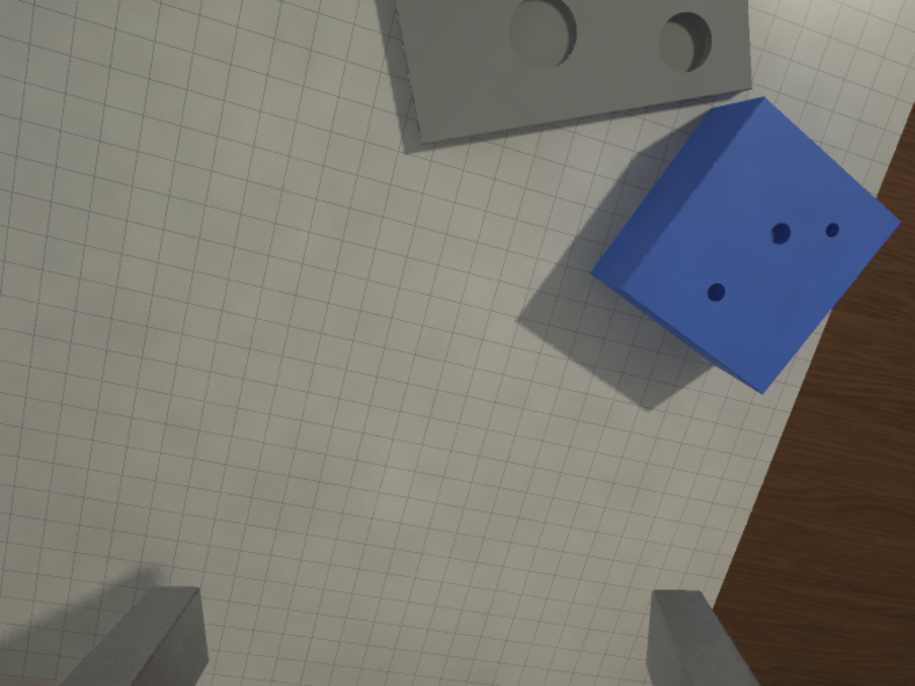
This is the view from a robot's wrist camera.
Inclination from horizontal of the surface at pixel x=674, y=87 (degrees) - 0 deg
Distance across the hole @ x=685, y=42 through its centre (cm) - 2 cm
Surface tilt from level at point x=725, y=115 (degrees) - 90 deg
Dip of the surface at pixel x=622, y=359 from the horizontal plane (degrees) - 0 deg
